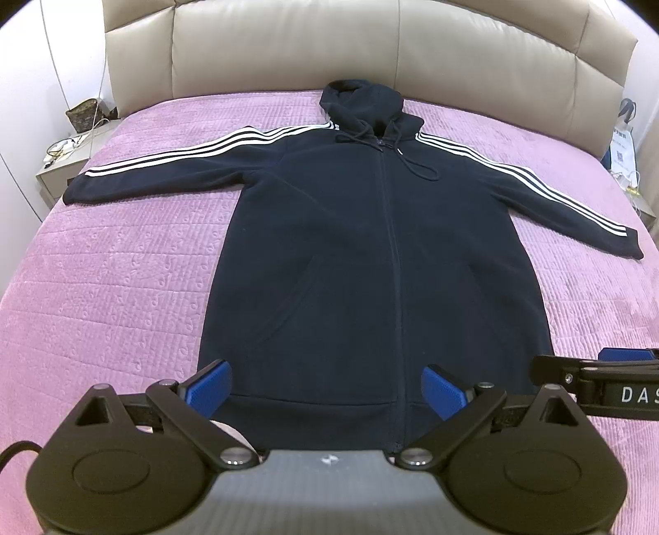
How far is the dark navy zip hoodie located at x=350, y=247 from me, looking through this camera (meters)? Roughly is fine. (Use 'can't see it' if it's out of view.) 0.44 meters.
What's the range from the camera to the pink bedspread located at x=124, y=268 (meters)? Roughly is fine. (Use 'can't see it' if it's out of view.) 0.43 meters.
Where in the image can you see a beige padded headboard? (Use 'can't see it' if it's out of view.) x=330, y=45
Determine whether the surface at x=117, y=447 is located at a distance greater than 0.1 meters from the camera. No.
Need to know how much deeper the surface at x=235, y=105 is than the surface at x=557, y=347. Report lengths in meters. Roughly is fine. 0.37 meters.
